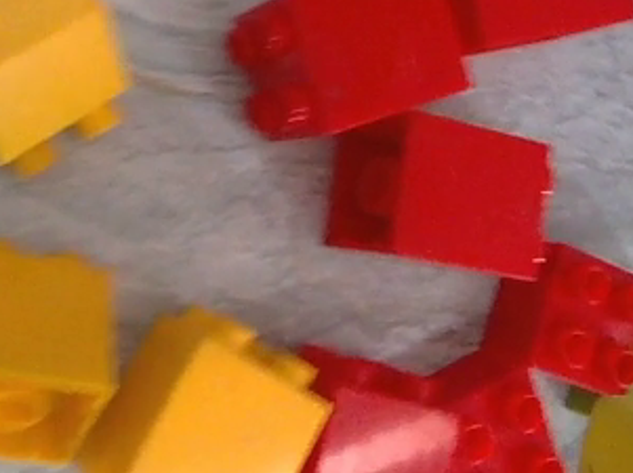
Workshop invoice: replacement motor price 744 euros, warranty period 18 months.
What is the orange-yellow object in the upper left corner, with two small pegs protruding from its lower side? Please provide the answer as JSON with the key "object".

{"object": "toy building brick"}

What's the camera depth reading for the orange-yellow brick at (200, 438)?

It's roughly 162 millimetres from the lens.

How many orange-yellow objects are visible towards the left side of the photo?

Three objects

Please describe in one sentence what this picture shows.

The picture shows several red and yellow toy building bricks scattered on a pale grey surface.

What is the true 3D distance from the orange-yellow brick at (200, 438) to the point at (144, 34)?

It's about 89 millimetres.

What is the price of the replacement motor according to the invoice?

744 euros

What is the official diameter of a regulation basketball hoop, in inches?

18 inches

